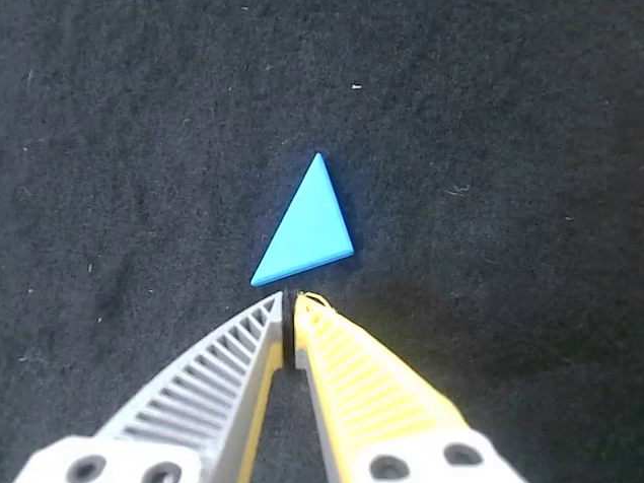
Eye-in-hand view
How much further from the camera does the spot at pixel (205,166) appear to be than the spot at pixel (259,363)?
55 millimetres
